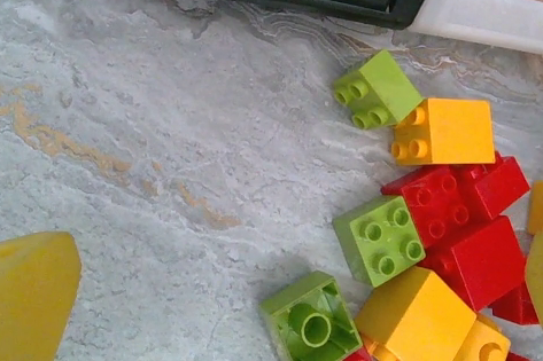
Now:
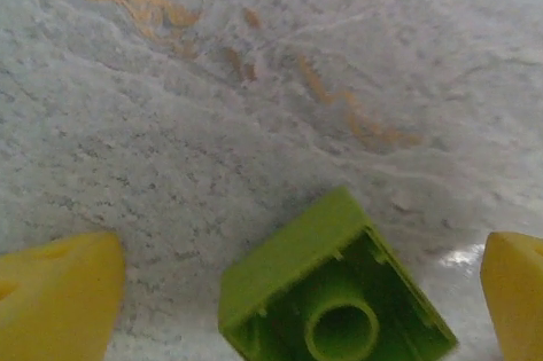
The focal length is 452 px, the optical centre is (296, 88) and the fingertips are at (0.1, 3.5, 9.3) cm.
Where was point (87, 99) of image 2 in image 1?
[71, 208]
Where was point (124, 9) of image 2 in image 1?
[94, 164]
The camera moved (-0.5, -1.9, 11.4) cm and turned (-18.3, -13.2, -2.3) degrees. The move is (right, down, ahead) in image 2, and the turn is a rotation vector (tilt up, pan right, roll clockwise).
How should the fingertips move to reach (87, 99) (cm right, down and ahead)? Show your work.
Match in image 1: (71, 208)
Lens distortion: small
Without the rotation = (71, 208) rotated by (18.3, 13.2, 2.3) degrees = (193, 51)
Parallax in x = 193 - 87 = 106 px
Pixels from centre = 193 - 296 = -103 px
Depth = (focal length * move right - pixels from centre * move ahead) / parallax = (452 * (-0.5) - (-103) * 11.4) / 106 = (-226 - (-1174.2)) / 106 = 948.2 / 106 = 8.9 cm
Right of the camera = (x - centre x) * depth / focal length = (87 - 296) * 8.9 / 452 = -4.1 cm
Down from the camera = (y - centre y) * depth / focal length = (99 - 88) * 8.9 / 452 = 0.2 cm
Offset = (right, down, depth) - fingertips = (-4.1, 0.2, 8.9) - (0.1, 3.5, 9.3) = (-4.2, -3.3, -0.4) cm
Would the fingertips close on that exact spot? no
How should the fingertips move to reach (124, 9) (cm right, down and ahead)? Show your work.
Match in image 1: (94, 164)
Lens distortion: small
Without the rotation = (94, 164) rotated by (18.3, 13.2, 2.3) degrees = (210, 12)
Parallax in x = 210 - 124 = 86 px
Pixels from centre = 210 - 296 = -86 px
Depth = (focal length * move right - pixels from centre * move ahead) / parallax = (452 * (-0.5) - (-86) * 11.4) / 86 = (-226 - (-980.4)) / 86 = 754.4 / 86 = 8.8 cm
Right of the camera = (x - centre x) * depth / focal length = (124 - 296) * 8.8 / 452 = -3.3 cm
Down from the camera = (y - centre y) * depth / focal length = (9 - 88) * 8.8 / 452 = -1.5 cm
Offset = (right, down, depth) - fingertips = (-3.3, -1.5, 8.8) - (0.1, 3.5, 9.3) = (-3.4, -5.0, -0.5) cm
Would the fingertips close on that exact spot? no
